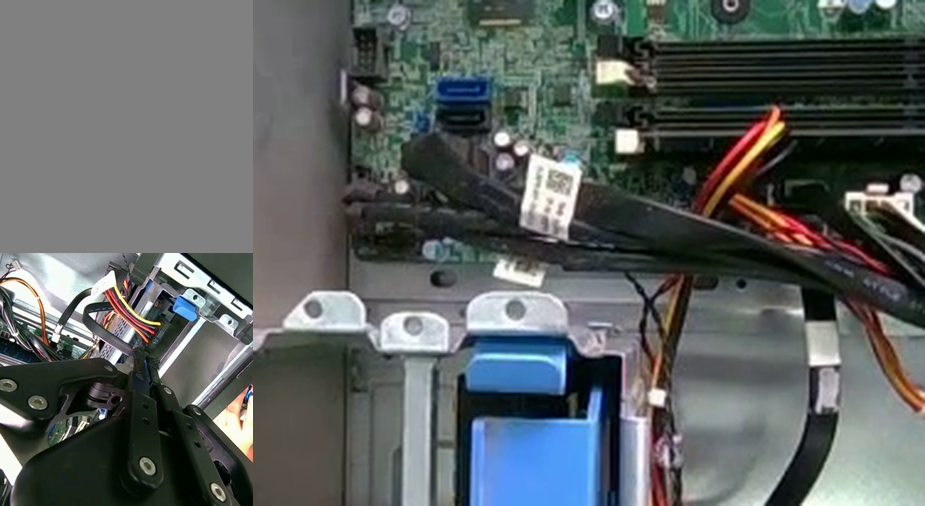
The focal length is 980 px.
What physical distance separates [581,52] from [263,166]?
0.11 meters

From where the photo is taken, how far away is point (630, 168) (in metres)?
0.30

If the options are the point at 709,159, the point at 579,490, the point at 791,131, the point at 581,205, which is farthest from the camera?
the point at 709,159

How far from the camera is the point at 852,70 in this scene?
296mm

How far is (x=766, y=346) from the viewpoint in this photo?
12.49 inches

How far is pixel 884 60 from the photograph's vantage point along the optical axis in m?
0.30

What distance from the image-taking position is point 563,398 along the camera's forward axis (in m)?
0.17

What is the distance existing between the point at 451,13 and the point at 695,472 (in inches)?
6.55

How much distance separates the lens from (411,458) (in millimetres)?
170

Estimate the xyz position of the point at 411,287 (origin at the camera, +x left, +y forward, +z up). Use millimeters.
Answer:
(59, 319, -11)

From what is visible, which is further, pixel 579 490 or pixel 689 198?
pixel 689 198

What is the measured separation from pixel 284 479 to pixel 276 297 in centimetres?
5.2

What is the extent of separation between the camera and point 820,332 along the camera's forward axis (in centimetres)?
25.5

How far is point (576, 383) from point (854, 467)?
0.553 feet

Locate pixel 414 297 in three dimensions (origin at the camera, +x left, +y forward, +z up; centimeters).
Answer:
(5.8, 31.9, -1.5)

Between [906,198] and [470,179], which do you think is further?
[906,198]

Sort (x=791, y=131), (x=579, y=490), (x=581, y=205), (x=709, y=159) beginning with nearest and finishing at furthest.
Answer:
(x=579, y=490), (x=581, y=205), (x=791, y=131), (x=709, y=159)

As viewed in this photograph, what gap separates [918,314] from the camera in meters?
0.24

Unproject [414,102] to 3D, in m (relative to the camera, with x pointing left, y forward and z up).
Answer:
(0.056, 0.312, 0.048)

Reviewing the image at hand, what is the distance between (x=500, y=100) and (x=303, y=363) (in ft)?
0.33

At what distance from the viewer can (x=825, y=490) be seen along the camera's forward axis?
0.31 metres

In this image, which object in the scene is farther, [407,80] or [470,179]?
[407,80]

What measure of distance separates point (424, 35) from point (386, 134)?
0.03 metres
